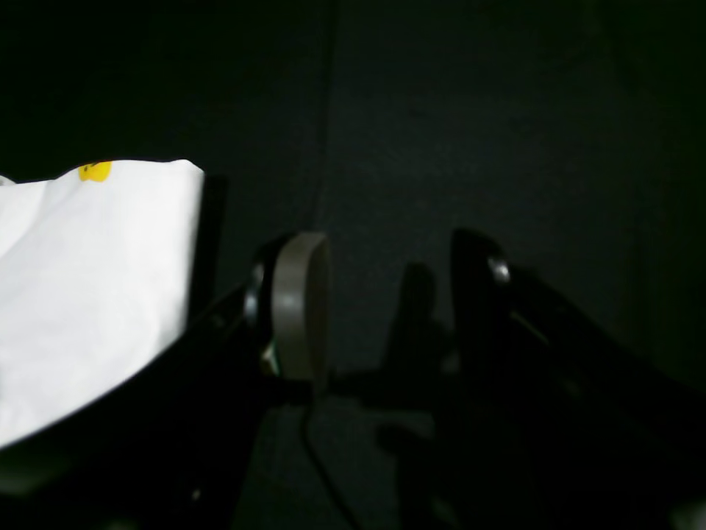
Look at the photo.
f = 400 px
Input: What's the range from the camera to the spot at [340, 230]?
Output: 29.2 centimetres
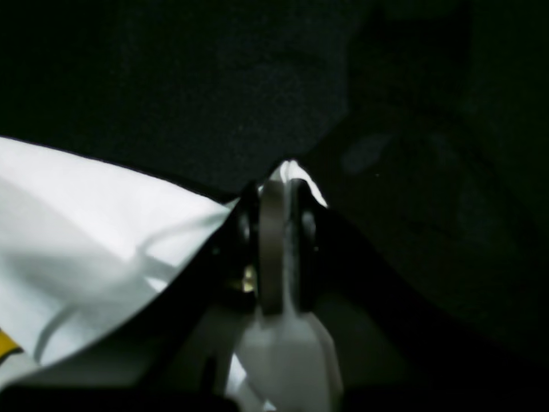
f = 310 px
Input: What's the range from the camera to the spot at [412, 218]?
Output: 11.7 centimetres
